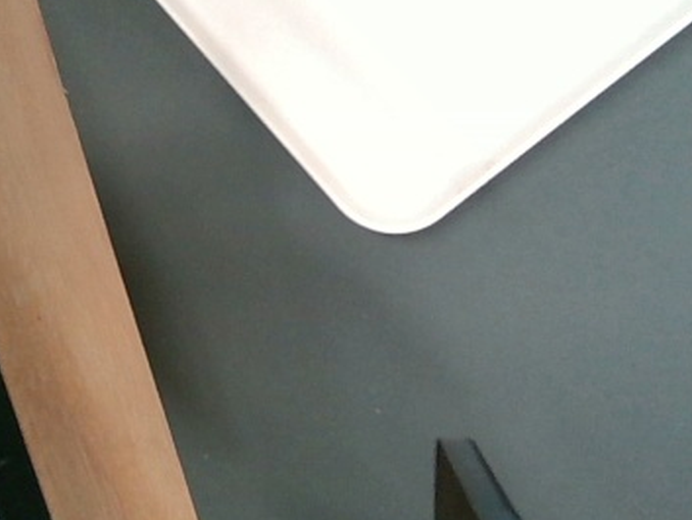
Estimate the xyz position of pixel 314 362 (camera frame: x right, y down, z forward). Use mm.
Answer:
(-18, 55, 422)

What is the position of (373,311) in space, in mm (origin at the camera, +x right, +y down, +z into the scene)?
(13, 26, 404)

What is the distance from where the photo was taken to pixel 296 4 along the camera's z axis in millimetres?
355

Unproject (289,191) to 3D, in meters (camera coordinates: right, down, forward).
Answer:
(-0.030, -0.036, 0.391)

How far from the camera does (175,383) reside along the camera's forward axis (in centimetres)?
45.0

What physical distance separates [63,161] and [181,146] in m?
0.184

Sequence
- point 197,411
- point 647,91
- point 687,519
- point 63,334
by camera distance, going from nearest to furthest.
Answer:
point 63,334 → point 647,91 → point 687,519 → point 197,411

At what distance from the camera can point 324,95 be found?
0.366 meters

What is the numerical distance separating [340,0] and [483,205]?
11.9cm

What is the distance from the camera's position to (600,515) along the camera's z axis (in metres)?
0.413

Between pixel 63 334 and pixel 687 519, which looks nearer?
pixel 63 334

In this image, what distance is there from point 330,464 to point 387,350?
8.1cm

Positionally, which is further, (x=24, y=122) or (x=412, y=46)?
(x=412, y=46)

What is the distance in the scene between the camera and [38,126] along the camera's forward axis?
0.679ft

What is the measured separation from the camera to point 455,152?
1.187ft

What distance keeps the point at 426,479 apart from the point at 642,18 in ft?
0.843

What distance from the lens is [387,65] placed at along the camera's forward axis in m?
0.355

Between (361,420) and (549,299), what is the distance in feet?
0.402

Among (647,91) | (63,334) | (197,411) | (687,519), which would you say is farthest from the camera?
(197,411)

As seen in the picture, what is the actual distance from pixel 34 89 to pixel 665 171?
27.0 cm

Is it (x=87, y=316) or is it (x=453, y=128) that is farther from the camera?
(x=453, y=128)

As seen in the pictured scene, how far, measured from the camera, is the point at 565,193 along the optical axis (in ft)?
1.185

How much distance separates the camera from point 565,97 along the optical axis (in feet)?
1.126
